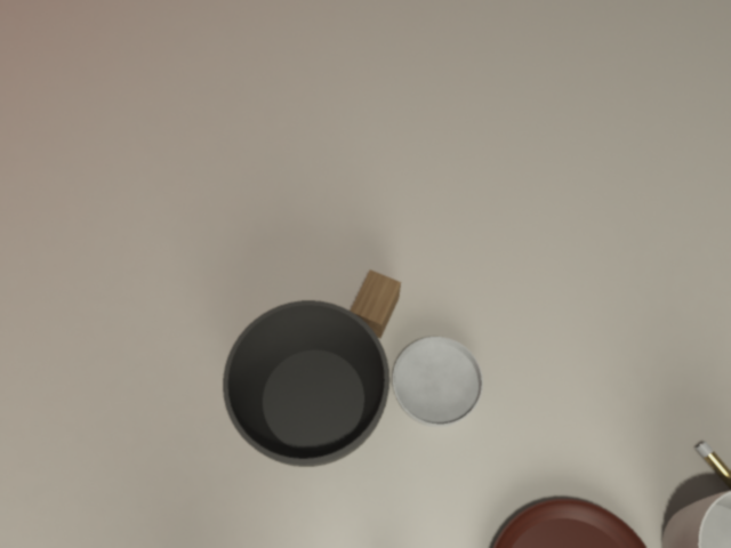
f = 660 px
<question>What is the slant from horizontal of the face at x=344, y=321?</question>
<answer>86 degrees</answer>
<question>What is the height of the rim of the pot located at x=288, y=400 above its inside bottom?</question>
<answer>7.5 cm</answer>
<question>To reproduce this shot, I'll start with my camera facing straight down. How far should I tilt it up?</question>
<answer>23 degrees</answer>
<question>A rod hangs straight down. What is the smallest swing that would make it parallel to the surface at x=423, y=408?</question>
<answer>90 degrees</answer>
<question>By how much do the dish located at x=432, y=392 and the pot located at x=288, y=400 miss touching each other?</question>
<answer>1.5 cm</answer>
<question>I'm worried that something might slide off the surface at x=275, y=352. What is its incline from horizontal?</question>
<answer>69 degrees</answer>
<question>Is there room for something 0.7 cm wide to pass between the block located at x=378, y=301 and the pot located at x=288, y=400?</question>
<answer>yes</answer>
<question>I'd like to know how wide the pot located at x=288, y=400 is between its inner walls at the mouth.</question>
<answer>12.3 cm</answer>
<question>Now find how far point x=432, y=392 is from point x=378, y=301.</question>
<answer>9.4 cm</answer>
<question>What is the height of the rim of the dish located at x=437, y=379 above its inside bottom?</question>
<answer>1.3 cm</answer>
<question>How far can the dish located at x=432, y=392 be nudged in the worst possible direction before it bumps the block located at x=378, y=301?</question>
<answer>2.6 cm</answer>
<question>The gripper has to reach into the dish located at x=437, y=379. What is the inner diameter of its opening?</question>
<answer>7.7 cm</answer>
